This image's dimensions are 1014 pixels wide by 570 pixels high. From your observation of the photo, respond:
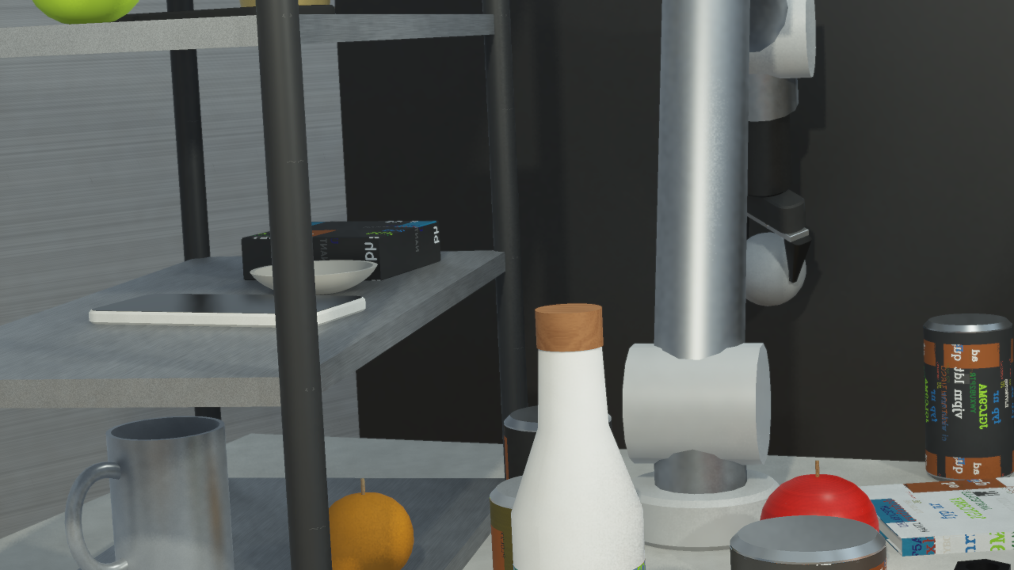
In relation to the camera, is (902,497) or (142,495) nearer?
(142,495)

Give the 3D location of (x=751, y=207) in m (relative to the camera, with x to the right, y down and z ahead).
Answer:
(0.217, -0.069, 1.686)

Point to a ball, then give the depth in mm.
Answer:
(769, 271), 1690 mm

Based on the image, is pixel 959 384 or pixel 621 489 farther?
pixel 959 384

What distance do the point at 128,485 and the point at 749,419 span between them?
1.353 feet

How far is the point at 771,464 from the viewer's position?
1.534 metres

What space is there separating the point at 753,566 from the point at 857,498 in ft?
1.002

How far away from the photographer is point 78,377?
964mm

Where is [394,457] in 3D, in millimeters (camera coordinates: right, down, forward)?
(-96, 147, 1624)

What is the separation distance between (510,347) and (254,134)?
7.929 ft

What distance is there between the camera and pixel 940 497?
1356 millimetres

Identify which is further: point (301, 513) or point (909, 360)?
point (909, 360)

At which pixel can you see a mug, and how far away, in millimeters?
(161, 496), 1151 millimeters

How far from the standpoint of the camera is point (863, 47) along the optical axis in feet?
5.672

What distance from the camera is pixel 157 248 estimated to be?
363.1 centimetres

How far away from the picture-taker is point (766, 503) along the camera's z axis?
47.27 inches

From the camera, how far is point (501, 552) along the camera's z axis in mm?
1017

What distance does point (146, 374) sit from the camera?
96.2cm

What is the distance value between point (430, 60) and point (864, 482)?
0.671 meters
